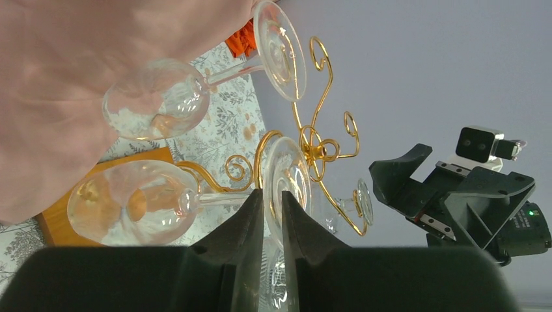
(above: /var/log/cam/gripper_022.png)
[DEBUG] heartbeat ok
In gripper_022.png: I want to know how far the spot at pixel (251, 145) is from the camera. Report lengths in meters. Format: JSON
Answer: {"answer_m": 0.789}
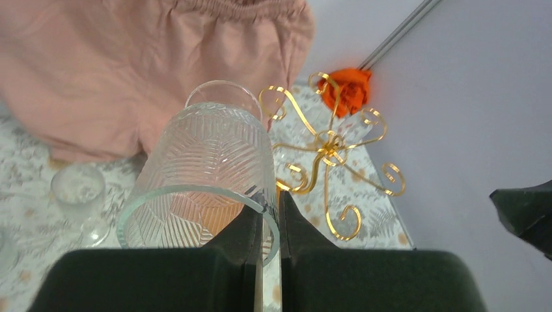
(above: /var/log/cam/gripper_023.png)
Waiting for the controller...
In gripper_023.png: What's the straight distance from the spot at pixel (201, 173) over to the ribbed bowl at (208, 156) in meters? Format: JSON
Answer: {"answer_m": 0.011}
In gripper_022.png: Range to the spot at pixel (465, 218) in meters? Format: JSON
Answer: {"answer_m": 0.276}
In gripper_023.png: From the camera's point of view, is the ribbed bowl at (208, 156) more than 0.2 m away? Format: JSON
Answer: {"answer": false}
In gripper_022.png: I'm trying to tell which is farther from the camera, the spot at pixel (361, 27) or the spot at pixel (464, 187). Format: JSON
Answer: {"answer": "spot at pixel (361, 27)"}
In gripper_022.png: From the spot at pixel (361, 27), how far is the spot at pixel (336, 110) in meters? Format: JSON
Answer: {"answer_m": 0.240}
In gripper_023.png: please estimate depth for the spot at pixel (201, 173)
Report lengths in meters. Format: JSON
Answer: {"answer_m": 0.111}
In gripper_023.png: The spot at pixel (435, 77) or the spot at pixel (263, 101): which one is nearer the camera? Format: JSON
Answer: {"answer": "spot at pixel (263, 101)"}
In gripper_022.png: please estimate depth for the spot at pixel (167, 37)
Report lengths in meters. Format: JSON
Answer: {"answer_m": 0.271}
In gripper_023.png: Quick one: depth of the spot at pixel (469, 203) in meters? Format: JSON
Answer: {"answer_m": 0.793}
